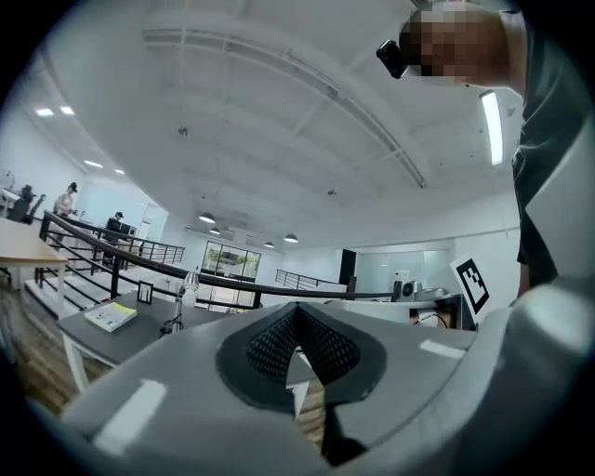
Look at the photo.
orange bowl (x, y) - Not in frame.
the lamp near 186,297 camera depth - 0.4 metres.
